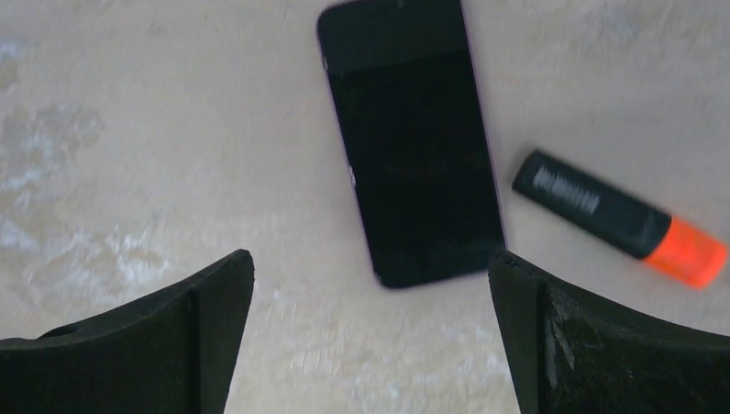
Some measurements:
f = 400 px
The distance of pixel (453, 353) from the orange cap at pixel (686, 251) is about 126 mm.
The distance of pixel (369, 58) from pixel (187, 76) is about 97 mm.
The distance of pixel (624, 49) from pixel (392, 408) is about 226 mm.
